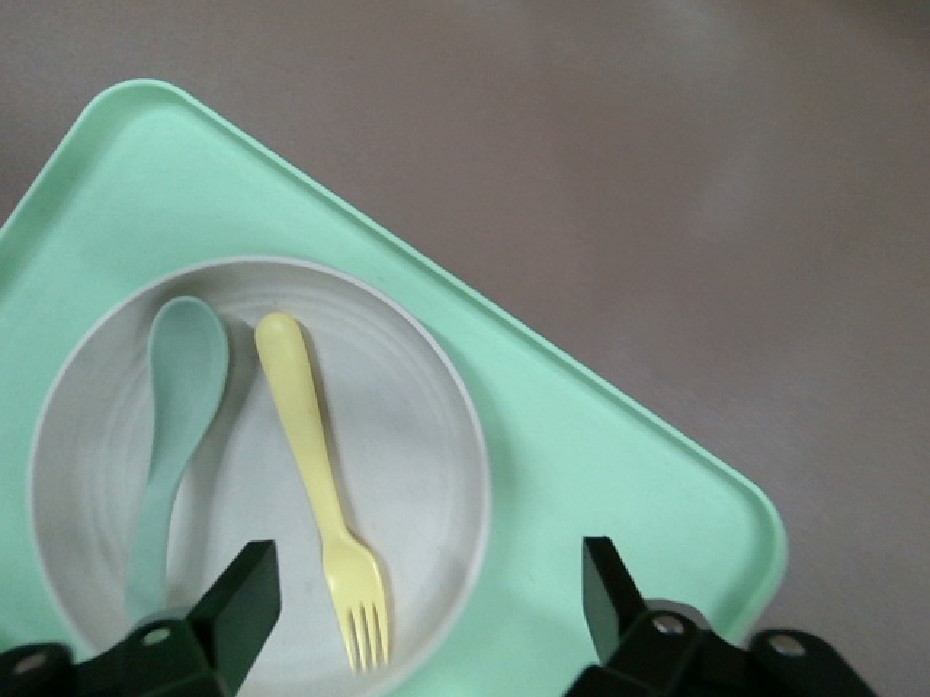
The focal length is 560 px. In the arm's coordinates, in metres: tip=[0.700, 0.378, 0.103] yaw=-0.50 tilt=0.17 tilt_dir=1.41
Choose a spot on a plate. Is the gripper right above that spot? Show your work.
Plate: pixel (409, 449)
Spot straight below the gripper: (454, 489)
Error right in the image ≈ -0.020 m
Error up in the image ≈ 0.019 m
Image right, in the arm's axes = (cos(yaw), sin(yaw)) = (cos(-0.50), sin(-0.50)) = (0.878, -0.479)
Image up, in the arm's axes = (-sin(yaw), cos(yaw)) = (0.479, 0.878)
Move = error right * image right + error up * image up = -0.020 * (0.878, -0.479) + 0.019 * (0.479, 0.878) = (-0.008, 0.026) m
Goal = tip + move = (0.700, 0.378) + (-0.008, 0.026) = (0.692, 0.404) m
Distance to move = sqrt((-0.008)^2 + 0.026^2) = 0.027 m
Lined up (within 0.02 m)? 0.027 >= 0.02, so no
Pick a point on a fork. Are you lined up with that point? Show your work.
Fork: pixel (350, 565)
Spot straight below the gripper: (454, 489)
Error right in the image ≈ -0.048 m
Error up in the image ≈ -0.034 m
Image right, in the arm's axes = (cos(yaw), sin(yaw)) = (cos(-0.50), sin(-0.50)) = (0.878, -0.479)
Image up, in the arm's axes = (-sin(yaw), cos(yaw)) = (0.479, 0.878)
Move = error right * image right + error up * image up = -0.048 * (0.878, -0.479) + (-0.034) * (0.479, 0.878) = (-0.058, -0.007) m
Goal = tip + move = (0.700, 0.378) + (-0.058, -0.007) = (0.642, 0.371) m
Distance to move = sqrt((-0.058)^2 + (-0.007)^2) = 0.058 m
Lined up (within 0.02 m)? 0.058 >= 0.02, so no
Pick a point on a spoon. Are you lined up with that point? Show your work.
Spoon: pixel (189, 344)
Spot straight below the gripper: (454, 489)
Error right in the image ≈ -0.117 m
Error up in the image ≈ 0.067 m
Image right, in the arm's axes = (cos(yaw), sin(yaw)) = (cos(-0.50), sin(-0.50)) = (0.878, -0.479)
Image up, in the arm's axes = (-sin(yaw), cos(yaw)) = (0.479, 0.878)
Move = error right * image right + error up * image up = -0.117 * (0.878, -0.479) + 0.067 * (0.479, 0.878) = (-0.071, 0.115) m
Goal = tip + move = (0.700, 0.378) + (-0.071, 0.115) = (0.629, 0.493) m
Distance to move = sqrt((-0.071)^2 + 0.115^2) = 0.135 m
Lined up (within 0.02 m)? 0.135 >= 0.02, so no
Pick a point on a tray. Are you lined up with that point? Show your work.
Tray: pixel (153, 189)
Spot straight below the gripper: (454, 489)
Error right in the image ≈ -0.144 m
Error up in the image ≈ 0.144 m
Image right, in the arm's axes = (cos(yaw), sin(yaw)) = (cos(-0.50), sin(-0.50)) = (0.878, -0.479)
Image up, in the arm's axes = (-sin(yaw), cos(yaw)) = (0.479, 0.878)
Move = error right * image right + error up * image up = -0.144 * (0.878, -0.479) + 0.144 * (0.479, 0.878) = (-0.057, 0.195) m
Goal = tip + move = (0.700, 0.378) + (-0.057, 0.195) = (0.643, 0.573) m
Distance to move = sqrt((-0.057)^2 + 0.195^2) = 0.203 m
Lined up (within 0.02 m)? 0.203 >= 0.02, so no
